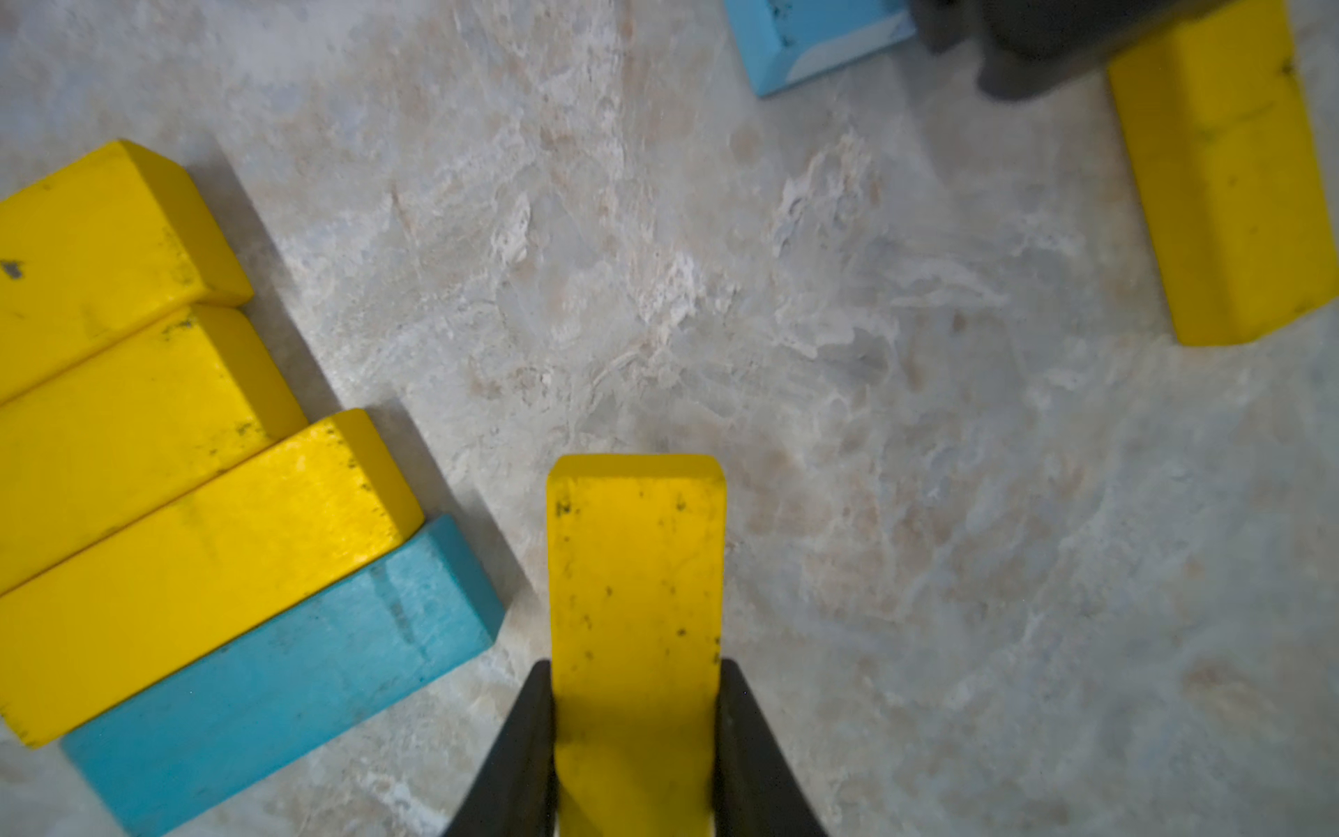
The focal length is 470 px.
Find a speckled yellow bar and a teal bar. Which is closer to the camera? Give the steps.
Speckled yellow bar: pixel (637, 565), depth ≈ 7.5 cm
Teal bar: pixel (291, 675), depth ≈ 10.4 cm
Compare the depths: 7.5 < 10.4
Closer to the camera: speckled yellow bar
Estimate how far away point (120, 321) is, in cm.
9.2
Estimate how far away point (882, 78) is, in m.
0.116
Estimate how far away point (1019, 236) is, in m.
0.124
